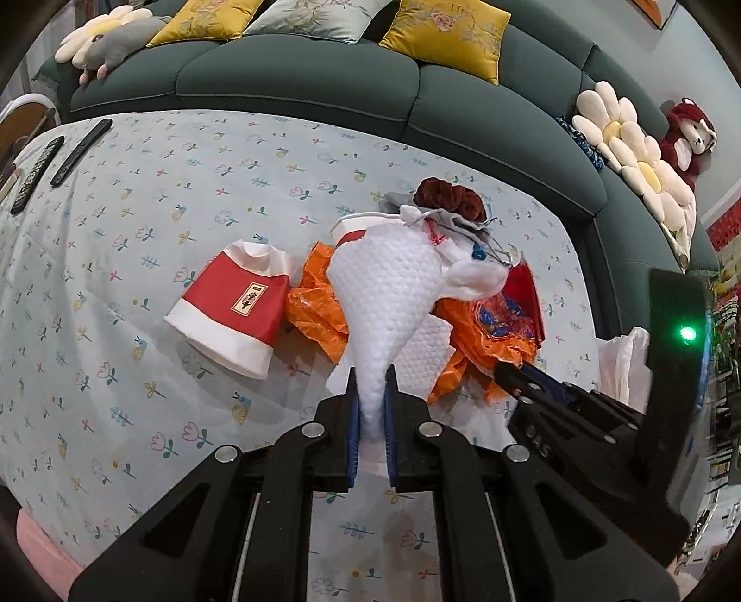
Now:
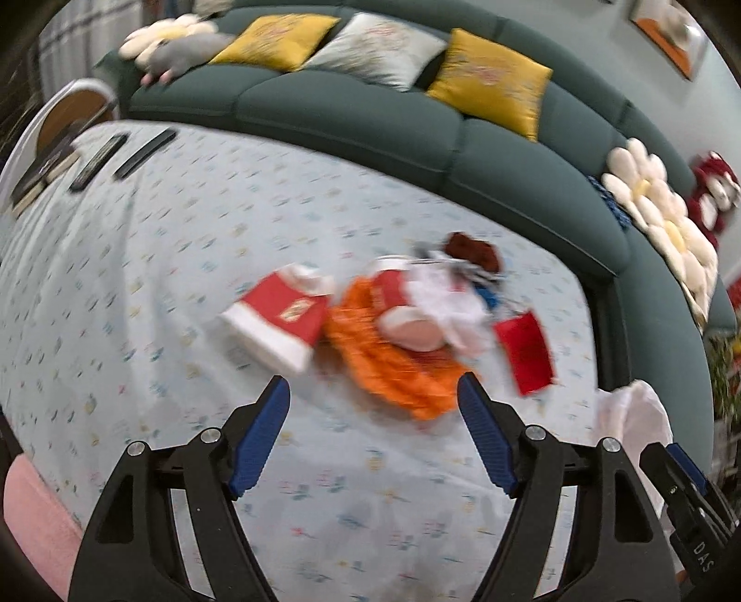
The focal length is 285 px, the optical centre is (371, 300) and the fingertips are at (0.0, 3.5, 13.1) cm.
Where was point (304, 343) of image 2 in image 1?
[263, 336]
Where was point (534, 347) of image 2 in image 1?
[529, 301]
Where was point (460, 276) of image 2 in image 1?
[437, 229]
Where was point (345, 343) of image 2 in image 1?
[314, 329]
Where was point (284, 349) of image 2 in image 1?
[239, 347]
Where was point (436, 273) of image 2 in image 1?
[410, 230]
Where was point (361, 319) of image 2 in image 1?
[328, 298]
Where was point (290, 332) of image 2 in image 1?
[245, 325]
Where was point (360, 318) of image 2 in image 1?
[327, 297]
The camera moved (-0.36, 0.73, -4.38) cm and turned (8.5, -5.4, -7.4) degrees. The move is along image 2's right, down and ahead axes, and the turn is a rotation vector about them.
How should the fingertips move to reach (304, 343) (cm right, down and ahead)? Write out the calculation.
Match in image 1: (263, 336)
Lens distortion: small
Corrected for the turn = (263, 336) rotated by (-8.5, 5.4, 7.4) degrees = (284, 366)
Disparity in y = 366 - 343 = 23 px
Pixels from centre = 366 - 300 = 66 px
Depth = (focal length * move down - pixels from centre * move ahead) / disparity = (285 * 0.73 - 66 * (-4.38)) / 23 = (208.05 - (-289.08)) / 23 = 497.13 / 23 = 21.6 cm
Right of the camera = (x - centre x) * depth / focal length = (304 - 371) * 21.6 / 285 = -5.1 cm
Down from the camera = (y - centre y) * depth / focal length = (343 - 300) * 21.6 / 285 = 3.3 cm
From the fingertips = (right, down, depth) - fingertips = (-5.1, 3.3, 21.6) - (0.0, 3.5, 13.1) = (-5.1, -0.2, 8.5) cm
If I closed now, would that point be between the fingertips? no
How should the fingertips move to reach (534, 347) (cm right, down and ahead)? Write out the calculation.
Match in image 1: (529, 301)
Lens distortion: too large to triangulate
Depth: about 26.6 cm
Right of the camera: about 17.4 cm
Down from the camera: about 5.0 cm
From the fingertips = (right, down, depth) - fingertips = (17.4, 5.0, 26.6) - (0.0, 3.5, 13.1) = (17.4, 1.5, 13.5) cm
If I closed now, would that point be between the fingertips? no
